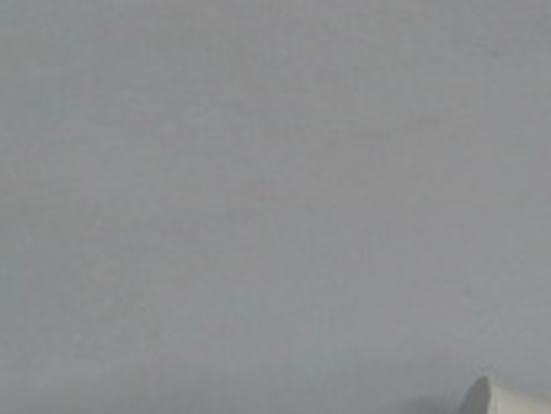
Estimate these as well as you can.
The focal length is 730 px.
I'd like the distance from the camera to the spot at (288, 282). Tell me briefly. The camera sees the spot at (288, 282) at a depth of 21.2cm.
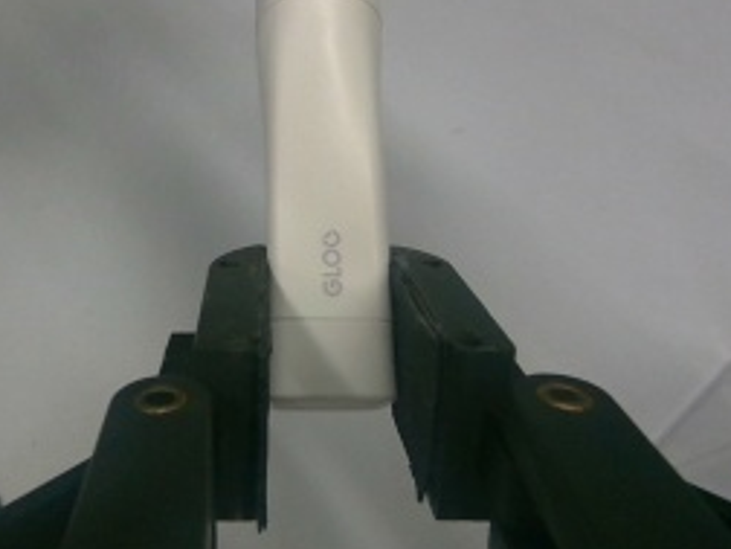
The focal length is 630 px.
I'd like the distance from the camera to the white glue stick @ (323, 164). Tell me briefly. The camera sees the white glue stick @ (323, 164) at a depth of 9.0cm.
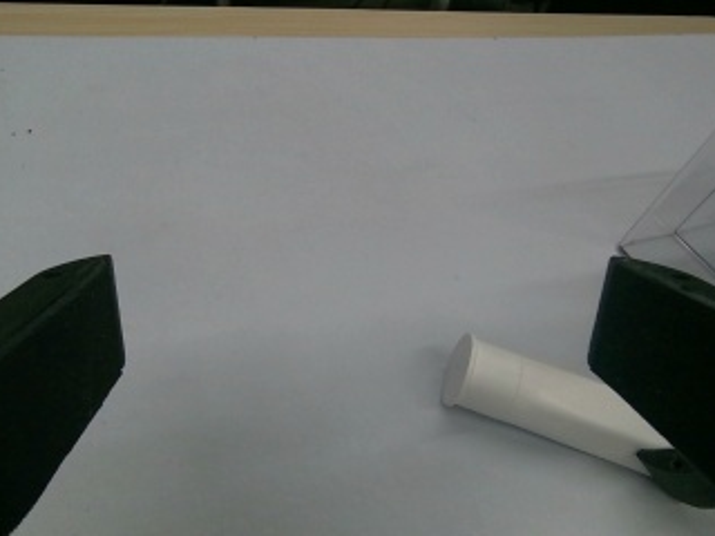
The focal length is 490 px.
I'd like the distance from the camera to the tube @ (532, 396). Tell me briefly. The camera sees the tube @ (532, 396) at a depth of 16.9cm.
